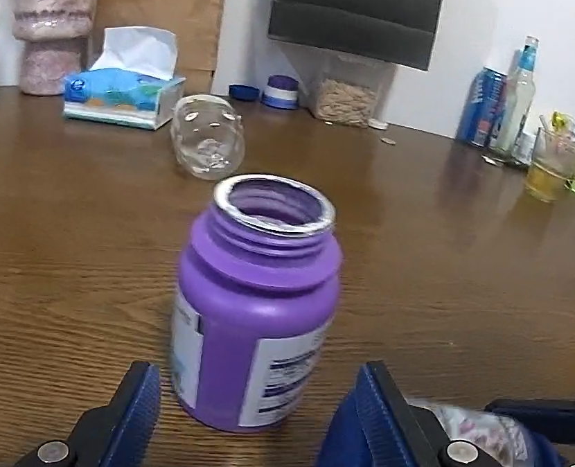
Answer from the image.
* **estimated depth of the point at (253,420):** 16.5 cm
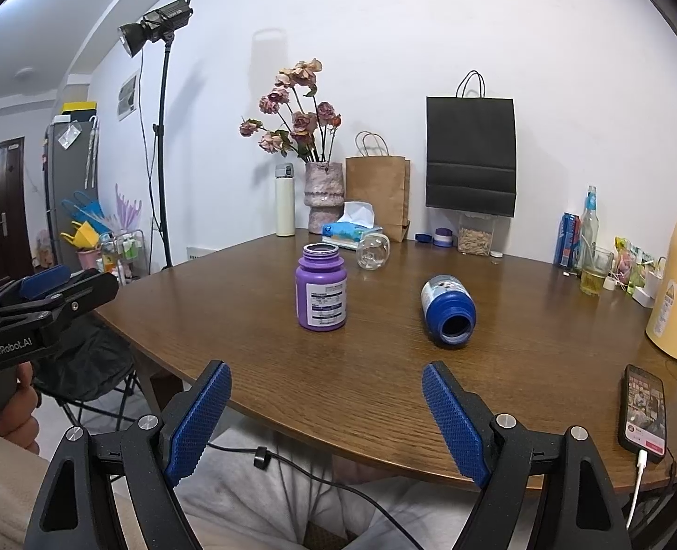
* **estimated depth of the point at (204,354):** 29.0 cm
